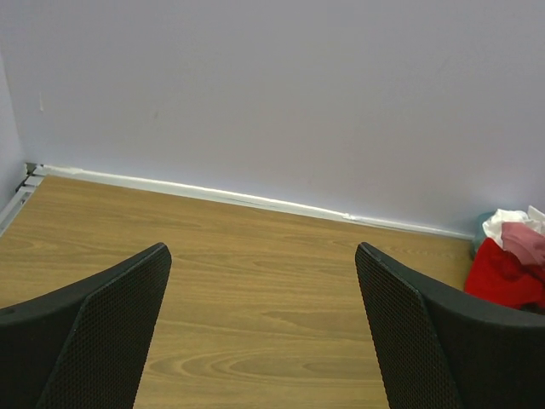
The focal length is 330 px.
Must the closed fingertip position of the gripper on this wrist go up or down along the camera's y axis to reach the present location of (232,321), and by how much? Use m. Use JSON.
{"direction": "down", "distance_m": 0.132}

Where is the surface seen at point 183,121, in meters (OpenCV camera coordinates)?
(-0.155, -0.148, 0.564)

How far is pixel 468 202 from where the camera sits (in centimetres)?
74.0

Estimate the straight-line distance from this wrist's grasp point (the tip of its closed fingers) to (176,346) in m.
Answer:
0.311

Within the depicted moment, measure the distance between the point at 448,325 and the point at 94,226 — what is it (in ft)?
1.743

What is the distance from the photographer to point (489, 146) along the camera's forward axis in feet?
2.140

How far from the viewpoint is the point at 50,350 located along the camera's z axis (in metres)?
0.072

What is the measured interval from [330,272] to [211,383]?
270mm

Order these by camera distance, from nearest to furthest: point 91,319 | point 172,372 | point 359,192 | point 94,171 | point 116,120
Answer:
1. point 91,319
2. point 172,372
3. point 116,120
4. point 94,171
5. point 359,192

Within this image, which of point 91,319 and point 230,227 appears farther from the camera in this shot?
point 230,227

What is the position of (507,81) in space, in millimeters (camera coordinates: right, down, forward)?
(402, -220, 570)

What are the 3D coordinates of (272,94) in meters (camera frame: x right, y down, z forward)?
(-0.004, -0.188, 0.549)

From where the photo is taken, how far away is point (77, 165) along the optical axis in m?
0.597

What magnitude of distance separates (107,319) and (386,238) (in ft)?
2.166

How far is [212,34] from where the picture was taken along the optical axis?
484mm

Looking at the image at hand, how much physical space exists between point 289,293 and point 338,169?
0.272m

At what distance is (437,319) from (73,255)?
492 mm

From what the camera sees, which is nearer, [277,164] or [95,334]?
[95,334]

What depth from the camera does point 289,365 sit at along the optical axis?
421 mm

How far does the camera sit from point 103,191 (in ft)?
1.851

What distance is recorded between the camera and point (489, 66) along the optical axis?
55.0 cm

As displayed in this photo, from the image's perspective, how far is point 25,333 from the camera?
65 mm

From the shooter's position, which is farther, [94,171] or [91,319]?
[94,171]

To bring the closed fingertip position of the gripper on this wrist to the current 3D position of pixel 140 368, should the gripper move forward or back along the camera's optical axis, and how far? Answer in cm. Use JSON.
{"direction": "back", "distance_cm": 3.2}

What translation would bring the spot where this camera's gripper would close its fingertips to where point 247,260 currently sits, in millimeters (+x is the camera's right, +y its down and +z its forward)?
(-38, 64, 387)

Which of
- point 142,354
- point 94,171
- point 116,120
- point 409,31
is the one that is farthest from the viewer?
point 94,171

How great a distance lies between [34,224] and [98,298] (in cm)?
48.3
